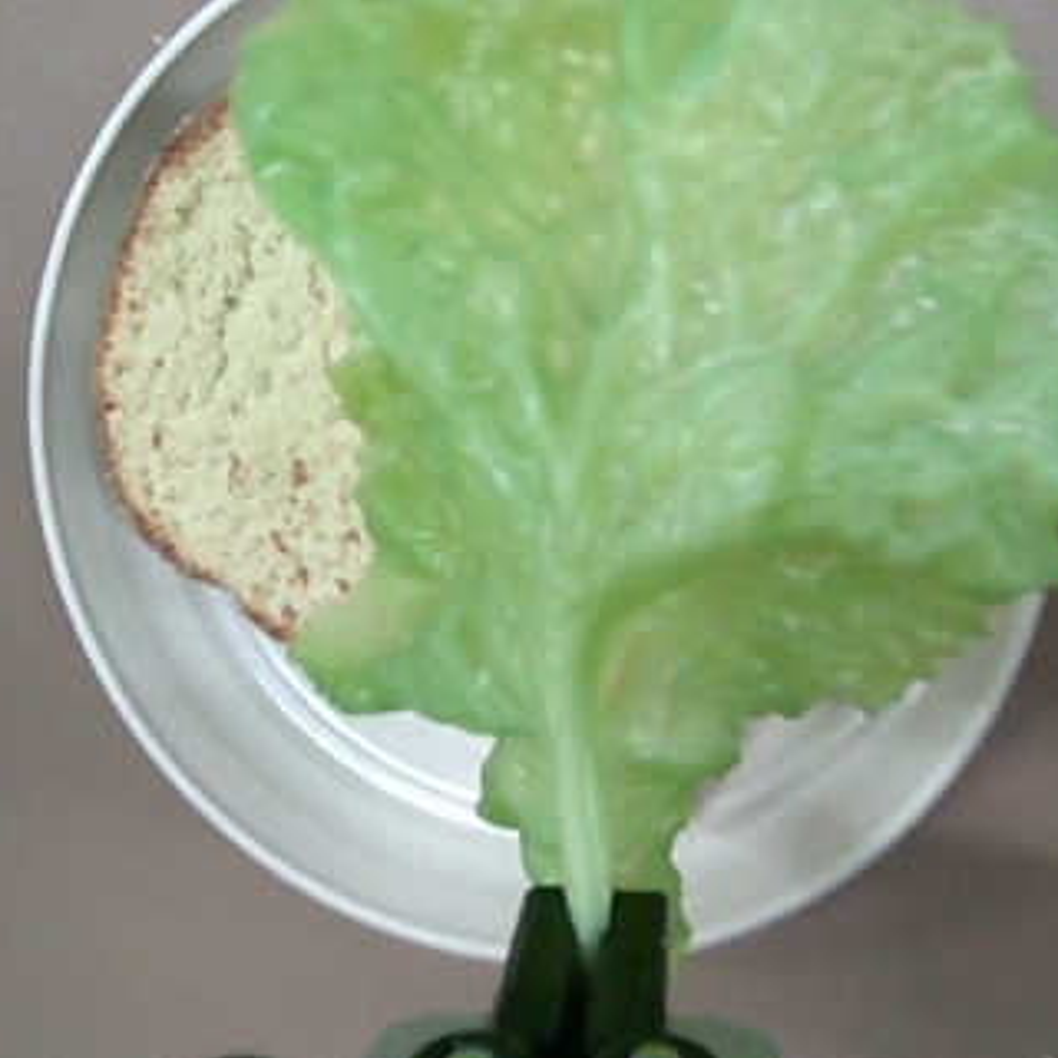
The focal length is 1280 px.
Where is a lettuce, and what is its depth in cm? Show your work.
Position in the image: (748, 368)
Opposite edges: (369, 520), (998, 31)
Size in pixels = √((998 − 369)² + (520 − 31)²) = 797 px
Actual size ≈ 8.7 cm
Distance from the camera = focal length × actual size / size in pixels = 1280 × 8.7 / 797 = 14.0 cm
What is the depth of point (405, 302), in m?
0.137
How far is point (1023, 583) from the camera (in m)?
0.140
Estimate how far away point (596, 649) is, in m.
0.141
